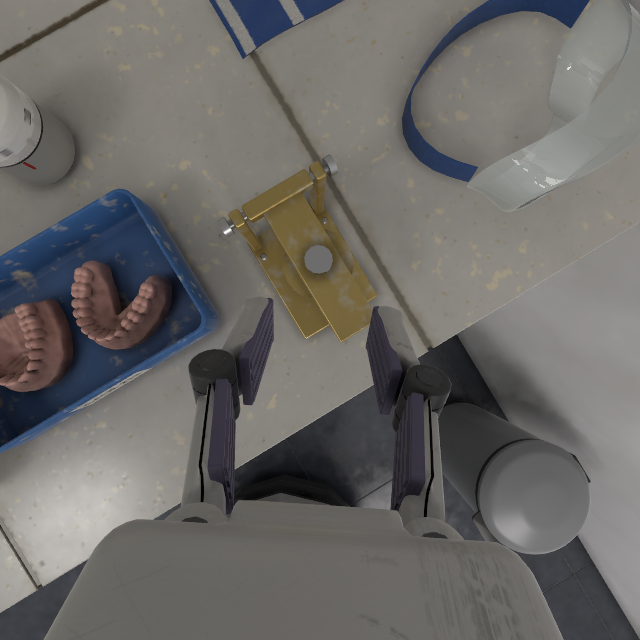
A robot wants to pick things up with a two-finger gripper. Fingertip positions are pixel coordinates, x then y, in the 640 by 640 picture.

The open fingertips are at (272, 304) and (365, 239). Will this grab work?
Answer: Yes

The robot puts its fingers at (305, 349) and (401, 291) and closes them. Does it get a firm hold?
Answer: No

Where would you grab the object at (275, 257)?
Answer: [[258, 282], [359, 227]]

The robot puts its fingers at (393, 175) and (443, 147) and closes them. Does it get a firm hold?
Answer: Yes

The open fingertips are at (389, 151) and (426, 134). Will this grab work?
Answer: Yes

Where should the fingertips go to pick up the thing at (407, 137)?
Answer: [[393, 174], [439, 143]]

